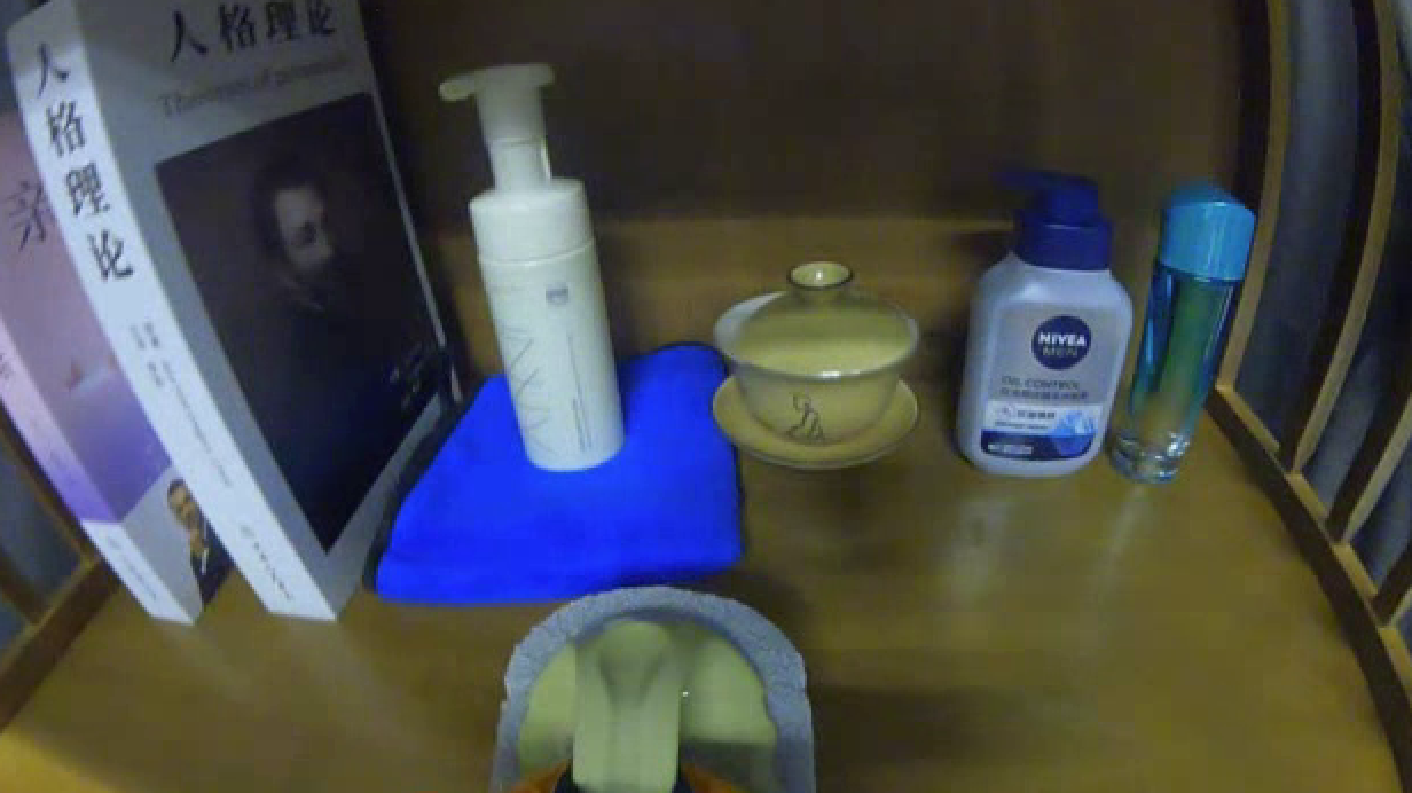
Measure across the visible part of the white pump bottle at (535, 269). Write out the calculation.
Actual size ~ 4.4 cm
Edge pixels: (479, 281), (596, 257)
Size in the image = sqrt((596 - 479)**2 + (281 - 257)**2) = 119 px
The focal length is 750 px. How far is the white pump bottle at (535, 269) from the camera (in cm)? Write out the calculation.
Distance from the camera = focal length * actual size / size in the image = 750 * 4.4 / 119 = 27.7 cm
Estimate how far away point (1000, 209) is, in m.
0.30
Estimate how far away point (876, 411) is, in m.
0.29
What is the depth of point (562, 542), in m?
0.27
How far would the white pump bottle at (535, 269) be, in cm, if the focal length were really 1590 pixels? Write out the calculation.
Distance from the camera = focal length * actual size / size in the image = 1590 * 4.4 / 119 = 58.8 cm
